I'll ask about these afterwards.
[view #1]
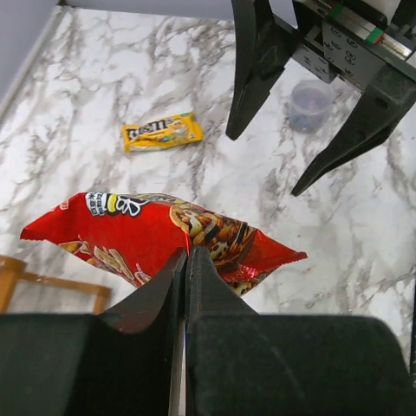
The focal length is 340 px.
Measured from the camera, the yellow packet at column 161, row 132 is 53.8 cm away.
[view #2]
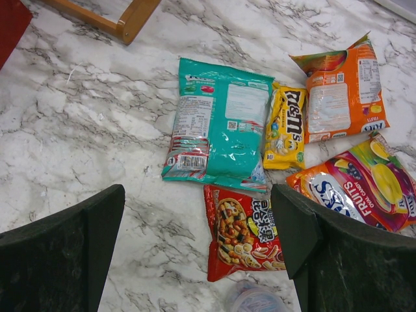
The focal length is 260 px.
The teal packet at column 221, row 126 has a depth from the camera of 32.5 cm.
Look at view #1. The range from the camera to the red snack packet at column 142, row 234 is 15.7 cm.
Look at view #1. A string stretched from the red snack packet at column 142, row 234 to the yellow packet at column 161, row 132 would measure 40.7 cm.
